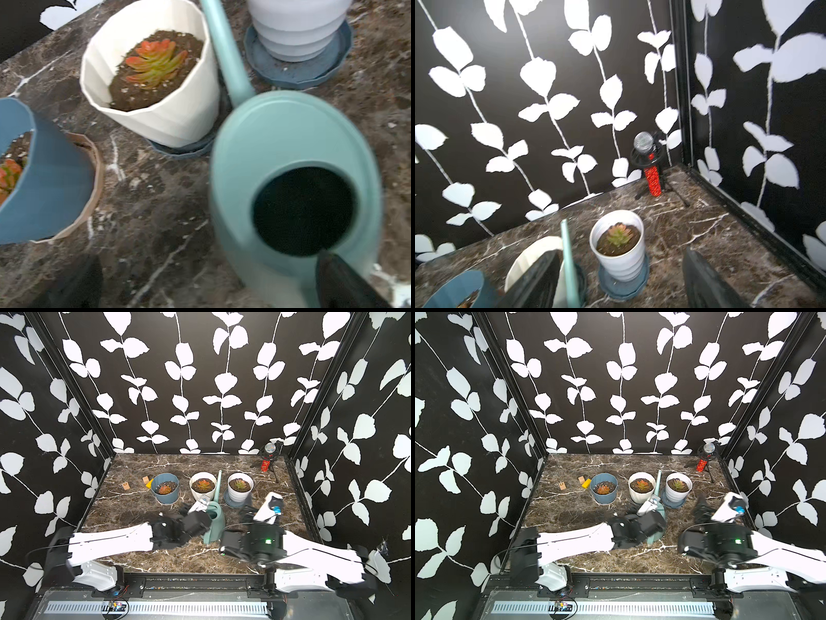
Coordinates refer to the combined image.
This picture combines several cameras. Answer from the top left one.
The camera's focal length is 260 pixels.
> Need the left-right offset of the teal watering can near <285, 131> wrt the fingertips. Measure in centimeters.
right by 4.1 centimeters
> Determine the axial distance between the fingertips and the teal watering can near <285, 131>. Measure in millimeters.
roughly 58 millimeters
